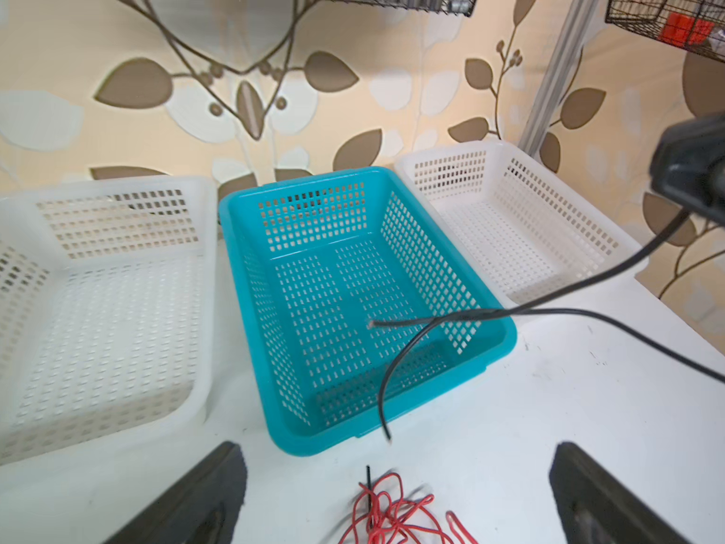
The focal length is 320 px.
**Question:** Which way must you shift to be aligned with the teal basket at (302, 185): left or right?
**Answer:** left

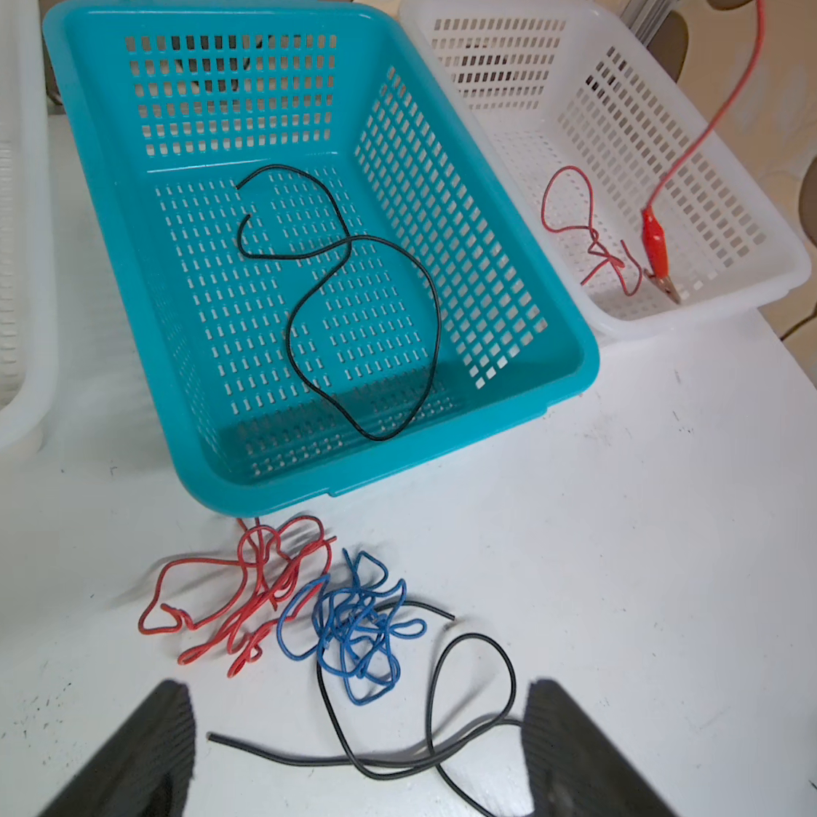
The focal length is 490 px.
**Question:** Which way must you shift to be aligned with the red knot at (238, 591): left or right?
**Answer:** left

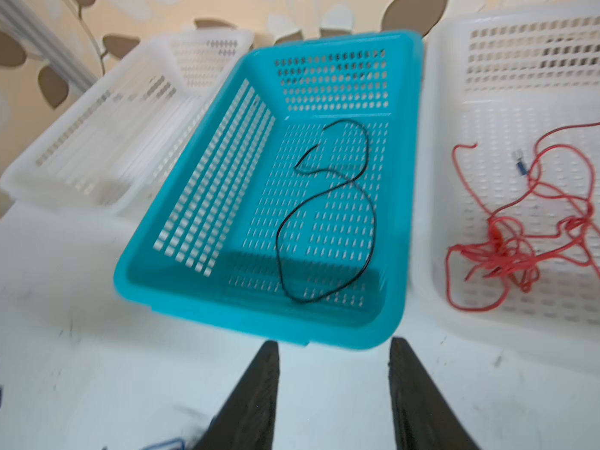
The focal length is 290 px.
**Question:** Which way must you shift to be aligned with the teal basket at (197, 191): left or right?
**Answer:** left

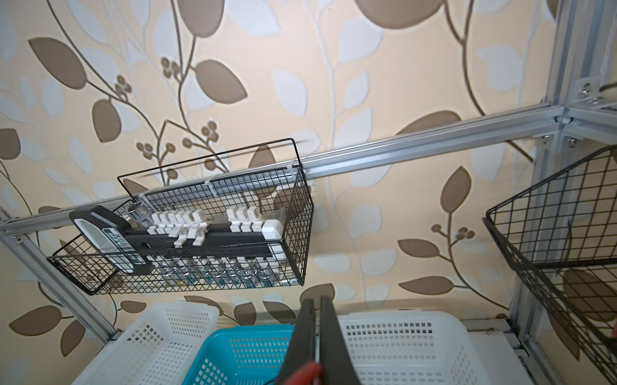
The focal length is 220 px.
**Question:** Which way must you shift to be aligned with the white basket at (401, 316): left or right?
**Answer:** right

